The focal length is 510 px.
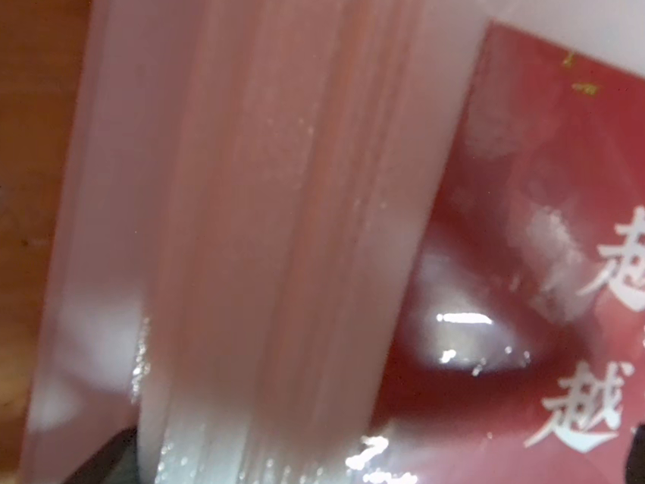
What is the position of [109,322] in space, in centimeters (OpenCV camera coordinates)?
(-3.5, 1.2, 9.4)

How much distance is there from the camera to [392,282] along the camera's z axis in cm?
9.2

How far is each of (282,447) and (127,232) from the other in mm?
45

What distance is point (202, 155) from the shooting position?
8.4cm

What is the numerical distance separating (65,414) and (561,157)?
9.8 centimetres

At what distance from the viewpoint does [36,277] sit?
9.1cm

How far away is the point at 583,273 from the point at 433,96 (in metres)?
0.048

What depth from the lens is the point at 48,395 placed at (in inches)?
3.85

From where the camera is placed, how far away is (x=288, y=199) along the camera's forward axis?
0.279ft

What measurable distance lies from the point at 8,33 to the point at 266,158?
1.59 inches

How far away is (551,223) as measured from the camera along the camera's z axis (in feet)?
0.307

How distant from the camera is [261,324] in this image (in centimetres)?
9.1

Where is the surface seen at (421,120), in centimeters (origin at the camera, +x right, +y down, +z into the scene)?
(1.7, -1.9, 8.2)

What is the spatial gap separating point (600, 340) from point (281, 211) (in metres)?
0.073

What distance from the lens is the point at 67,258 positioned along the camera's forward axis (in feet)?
0.296

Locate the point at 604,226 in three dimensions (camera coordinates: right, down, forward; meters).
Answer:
(0.056, -0.003, 0.096)

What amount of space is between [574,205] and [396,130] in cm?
3.9

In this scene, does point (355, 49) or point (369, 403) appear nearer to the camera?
point (355, 49)

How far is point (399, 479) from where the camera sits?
0.107 metres
